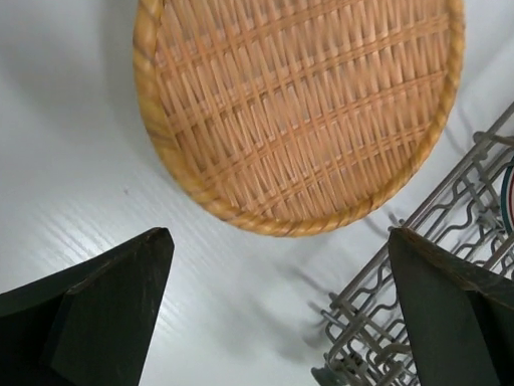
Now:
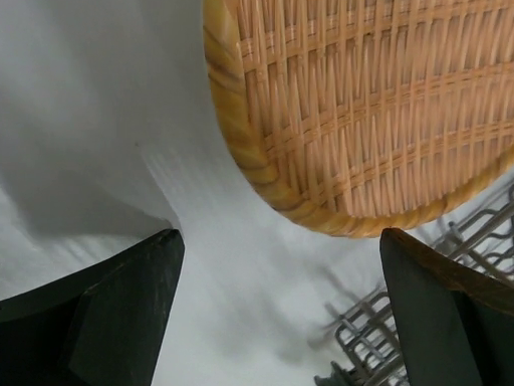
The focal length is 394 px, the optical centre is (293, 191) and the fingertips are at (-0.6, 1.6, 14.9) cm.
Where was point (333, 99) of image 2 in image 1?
[249, 140]
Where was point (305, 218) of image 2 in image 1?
[247, 225]
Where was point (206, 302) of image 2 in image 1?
[204, 308]
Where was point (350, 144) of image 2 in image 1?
[274, 168]
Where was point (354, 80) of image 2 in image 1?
[263, 125]
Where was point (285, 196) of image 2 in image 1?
[223, 209]
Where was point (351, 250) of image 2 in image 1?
[316, 252]
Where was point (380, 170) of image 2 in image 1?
[306, 183]
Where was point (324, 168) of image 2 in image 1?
[256, 187]
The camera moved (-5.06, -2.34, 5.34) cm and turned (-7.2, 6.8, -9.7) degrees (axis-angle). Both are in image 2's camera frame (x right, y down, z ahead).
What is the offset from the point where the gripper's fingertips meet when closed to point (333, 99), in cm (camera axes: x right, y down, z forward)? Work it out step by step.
Same point in image 1: (249, 140)
Lens distortion: small
Corrected for the turn = (249, 140) rotated by (7.2, -6.8, 9.7) degrees = (213, 76)
Parallax in x = 213 - 333 = -120 px
Pixels from centre = 213 - 293 = -80 px
Depth = (focal length * move right - pixels from centre * move ahead) / parallax = (394 * (-5.06) - (-80) * 5.34) / (-120) = (-1993.64 - (-427.2)) / (-120) = -1566.44 / (-120) = 13.1 cm
Right of the camera = (x - centre x) * depth / focal length = (333 - 293) * 13.1 / 394 = 1.3 cm
Down from the camera = (y - centre y) * depth / focal length = (99 - 191) * 13.1 / 394 = -3.1 cm
Offset = (right, down, depth) - fingertips = (1.3, -3.1, 13.1) - (-0.6, 1.6, 14.9) = (1.9, -4.7, -1.8) cm
Between the fingers? no
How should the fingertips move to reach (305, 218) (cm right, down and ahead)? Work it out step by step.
Same point in image 1: (247, 225)
Lens distortion: small
Corrected for the turn = (247, 225) rotated by (7.2, -6.8, 9.7) degrees = (198, 163)
Parallax in x = 198 - 305 = -107 px
Pixels from centre = 198 - 293 = -95 px
Depth = (focal length * move right - pixels from centre * move ahead) / parallax = (394 * (-5.06) - (-95) * 5.34) / (-107) = (-1993.64 - (-507.3)) / (-107) = -1486.34 / (-107) = 13.9 cm
Right of the camera = (x - centre x) * depth / focal length = (305 - 293) * 13.9 / 394 = 0.4 cm
Down from the camera = (y - centre y) * depth / focal length = (218 - 191) * 13.9 / 394 = 1.0 cm
Offset = (right, down, depth) - fingertips = (0.4, 1.0, 13.9) - (-0.6, 1.6, 14.9) = (1.0, -0.6, -1.0) cm
Between the fingers? maybe
